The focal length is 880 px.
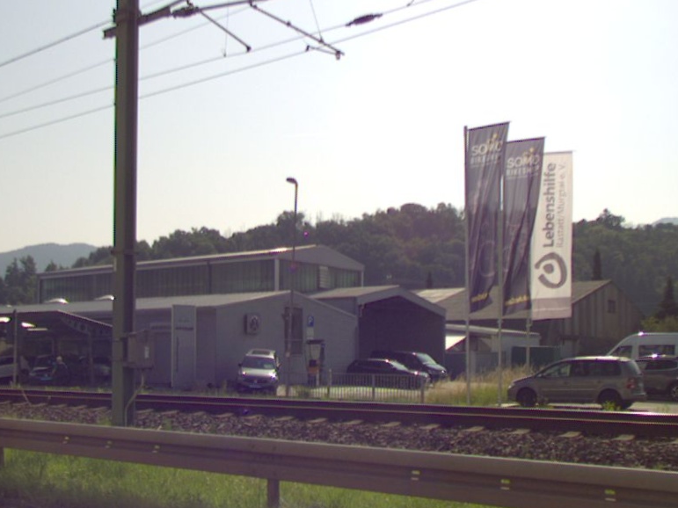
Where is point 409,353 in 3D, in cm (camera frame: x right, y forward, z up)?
(496, 6252, -686)

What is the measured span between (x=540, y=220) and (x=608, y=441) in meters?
23.9

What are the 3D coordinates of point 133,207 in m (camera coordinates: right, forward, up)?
(-2.91, 12.30, 0.64)

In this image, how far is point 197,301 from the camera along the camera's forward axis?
47026mm

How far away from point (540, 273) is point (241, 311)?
15929mm

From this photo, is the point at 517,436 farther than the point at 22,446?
Yes

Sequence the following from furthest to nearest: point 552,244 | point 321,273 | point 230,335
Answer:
point 321,273
point 230,335
point 552,244

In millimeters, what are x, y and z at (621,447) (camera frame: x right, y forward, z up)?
(2985, 9493, -2006)

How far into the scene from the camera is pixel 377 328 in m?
64.6

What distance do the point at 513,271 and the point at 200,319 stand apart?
17.0 meters

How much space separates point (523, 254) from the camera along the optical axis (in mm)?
30461

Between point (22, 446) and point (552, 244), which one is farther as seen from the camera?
point (552, 244)

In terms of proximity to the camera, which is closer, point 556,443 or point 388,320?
point 556,443

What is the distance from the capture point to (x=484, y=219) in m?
28.8

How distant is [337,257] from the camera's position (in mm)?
61370

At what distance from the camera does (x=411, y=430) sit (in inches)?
443

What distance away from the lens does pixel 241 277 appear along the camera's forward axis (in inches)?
2253

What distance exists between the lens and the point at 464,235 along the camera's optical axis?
29.7 meters

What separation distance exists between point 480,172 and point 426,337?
34212 mm

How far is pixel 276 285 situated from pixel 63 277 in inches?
830

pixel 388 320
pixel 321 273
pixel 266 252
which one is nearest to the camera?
pixel 266 252

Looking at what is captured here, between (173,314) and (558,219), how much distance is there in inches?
760

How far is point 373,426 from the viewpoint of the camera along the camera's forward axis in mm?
11606
